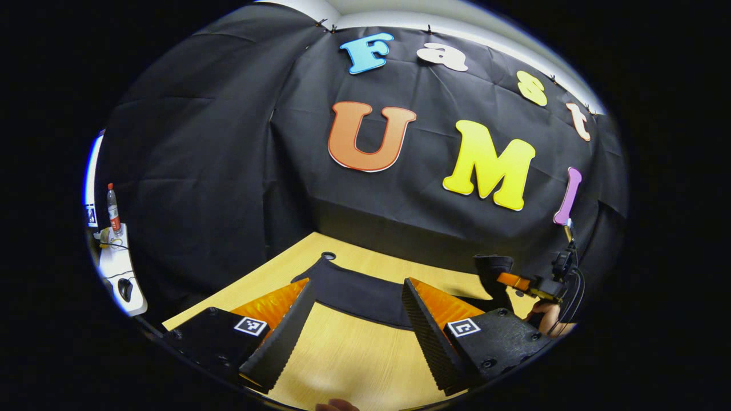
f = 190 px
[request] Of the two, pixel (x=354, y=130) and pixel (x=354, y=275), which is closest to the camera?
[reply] pixel (x=354, y=275)
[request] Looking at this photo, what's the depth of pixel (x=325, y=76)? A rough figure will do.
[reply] 56 cm
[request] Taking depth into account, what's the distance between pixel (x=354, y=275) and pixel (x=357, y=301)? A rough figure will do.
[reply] 11 cm
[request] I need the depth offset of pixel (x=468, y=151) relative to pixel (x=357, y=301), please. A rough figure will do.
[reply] 11 cm
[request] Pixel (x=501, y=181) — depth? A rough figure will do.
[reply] 50 cm
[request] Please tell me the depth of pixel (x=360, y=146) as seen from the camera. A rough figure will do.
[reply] 61 cm
